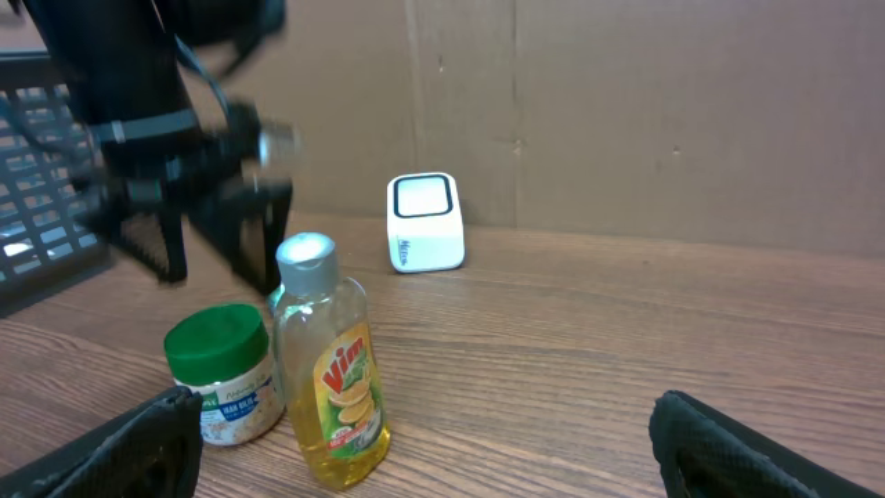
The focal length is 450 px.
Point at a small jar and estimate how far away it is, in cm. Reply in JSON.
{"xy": [219, 360], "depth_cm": 29.3}
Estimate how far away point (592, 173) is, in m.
0.577
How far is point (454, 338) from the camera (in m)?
0.423
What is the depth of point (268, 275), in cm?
29.6
